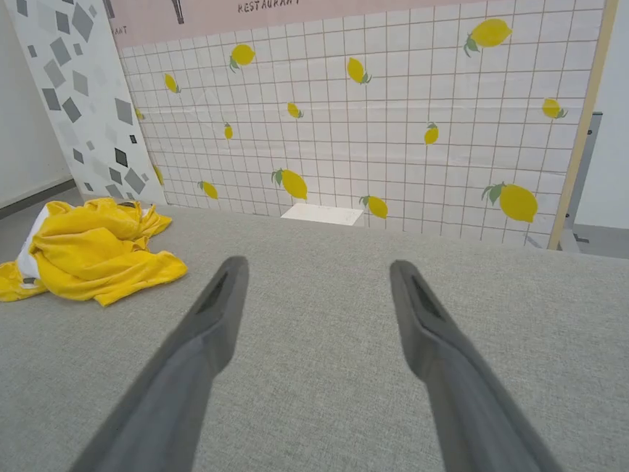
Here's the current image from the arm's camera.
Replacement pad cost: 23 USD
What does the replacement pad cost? The replacement pad costs 23 USD.
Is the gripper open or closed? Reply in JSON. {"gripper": "open"}
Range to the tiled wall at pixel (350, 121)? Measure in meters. 0.89 m.
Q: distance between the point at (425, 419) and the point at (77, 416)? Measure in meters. 0.24 m.
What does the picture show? A gripper's two fingers point over a grey surface with a crumpled yellow cloth on the left and a lemon-patterned tiled panel behind.
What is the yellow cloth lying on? The grey carpet-like surface
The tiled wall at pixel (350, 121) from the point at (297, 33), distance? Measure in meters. 0.24 m.
